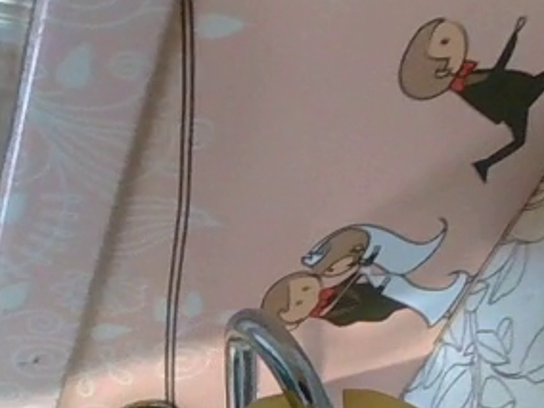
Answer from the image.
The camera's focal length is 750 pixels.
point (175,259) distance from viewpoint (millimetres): 112
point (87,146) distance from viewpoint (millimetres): 95
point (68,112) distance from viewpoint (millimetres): 91
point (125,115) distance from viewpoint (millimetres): 94
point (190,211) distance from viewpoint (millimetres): 107
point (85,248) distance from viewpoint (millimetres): 105
